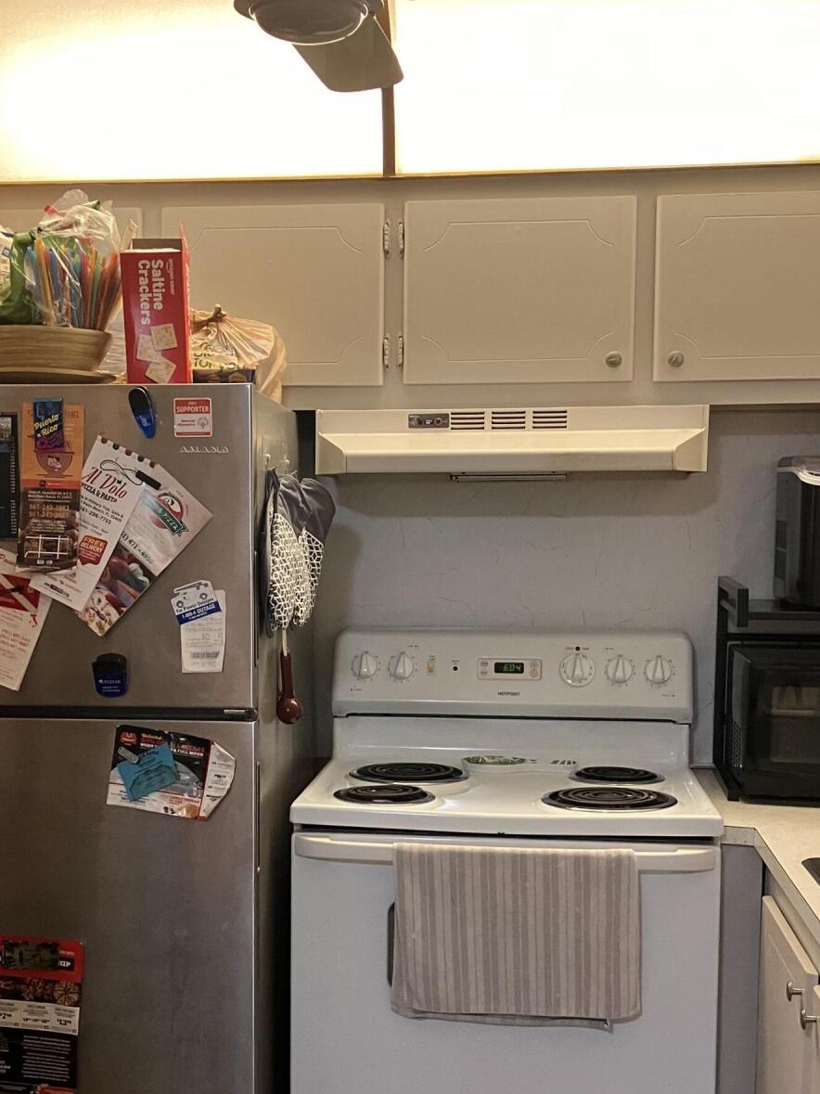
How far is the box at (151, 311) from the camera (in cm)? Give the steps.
Opposite edges: (153, 239), (159, 384)
Physical size ≈ 25.6 cm
Apparent size = √((159 − 153)² + (384 − 239)²) = 145 px
Focal length ≈ 1500 px
Distance = focal length × physical size / apparent size = 1500 × 25.6 / 145 = 264.8 cm
